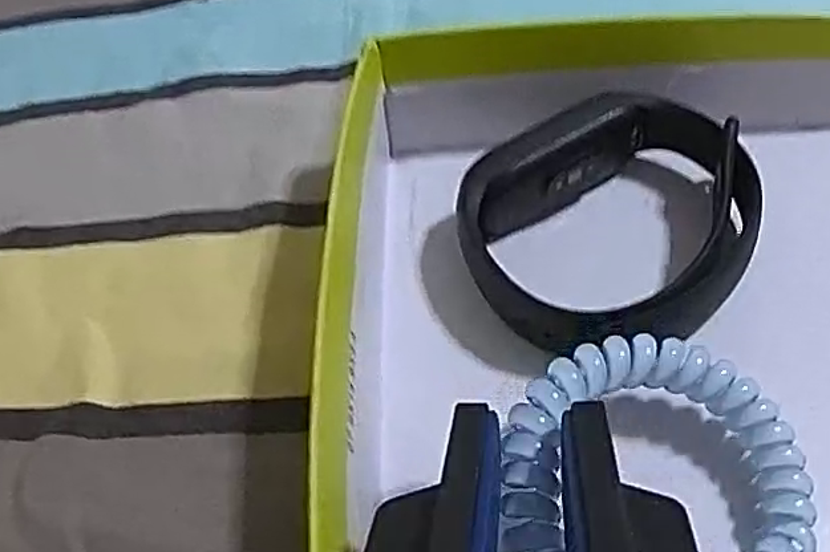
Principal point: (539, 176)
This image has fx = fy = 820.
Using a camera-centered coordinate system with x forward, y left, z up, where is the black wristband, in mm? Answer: (175, -10, 15)
